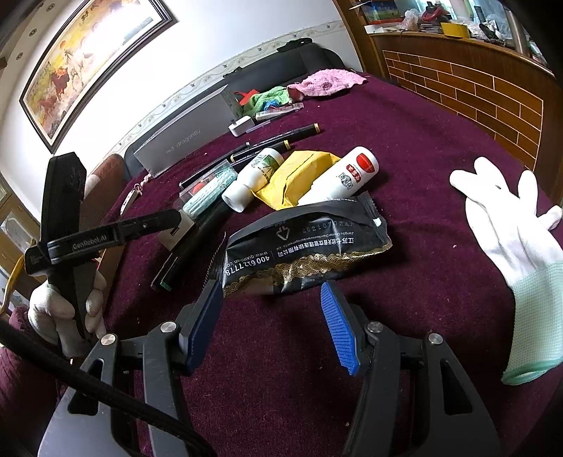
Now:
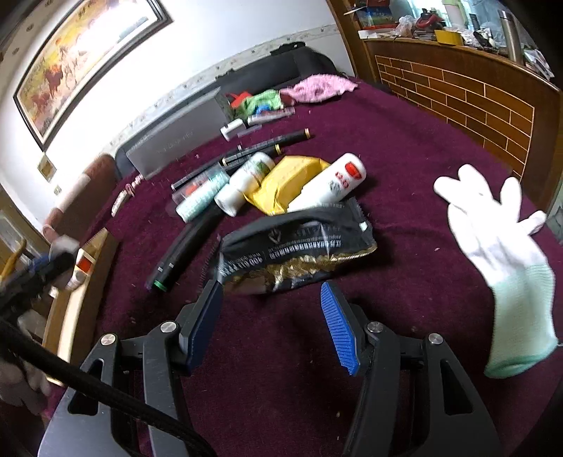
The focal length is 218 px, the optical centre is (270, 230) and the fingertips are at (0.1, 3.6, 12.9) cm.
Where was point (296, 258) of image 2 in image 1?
[305, 256]
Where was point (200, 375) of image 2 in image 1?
[207, 376]
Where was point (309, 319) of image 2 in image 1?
[315, 320]
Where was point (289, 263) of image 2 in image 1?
[299, 261]
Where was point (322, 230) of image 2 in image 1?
[334, 227]
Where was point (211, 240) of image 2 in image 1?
[218, 238]
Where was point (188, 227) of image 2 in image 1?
[194, 225]
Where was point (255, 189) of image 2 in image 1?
[263, 184]
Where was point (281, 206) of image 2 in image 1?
[290, 202]
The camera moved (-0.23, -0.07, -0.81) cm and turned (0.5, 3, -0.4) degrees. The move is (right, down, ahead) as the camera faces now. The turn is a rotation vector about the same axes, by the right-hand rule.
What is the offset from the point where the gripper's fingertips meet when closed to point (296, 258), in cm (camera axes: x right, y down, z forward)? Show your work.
In image 1: (305, 256)
Lens distortion: small
With the camera's turn undone = (305, 256) rotated by (-0.5, -3, 0.4) degrees = (293, 258)
Disparity in x = 293 - 296 = -3 px, too small to triangulate
Depth by eye ~ 15.2 cm
Right of the camera = (x - centre x) * depth / focal length = (296 - 270) * 15.2 / 218 = 1.8 cm
Down from the camera = (y - centre y) * depth / focal length = (258 - 230) * 15.2 / 218 = 2.0 cm
Offset = (right, down, depth) - fingertips = (1.8, 2.0, 15.2) - (0.1, 3.6, 12.9) = (1.7, -1.6, 2.3) cm
If I closed now, would that point be between the fingertips? no
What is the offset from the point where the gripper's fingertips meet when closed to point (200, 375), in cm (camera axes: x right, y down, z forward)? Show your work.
In image 1: (207, 376)
Lens distortion: too large to triangulate
Depth by eye ~ 13.5 cm
Right of the camera ~ -5.4 cm
Down from the camera ~ 11.3 cm
Offset = (right, down, depth) - fingertips = (-5.4, 11.3, 13.5) - (0.1, 3.6, 12.9) = (-5.5, 7.7, 0.6) cm
If I closed now, would that point be between the fingertips? no
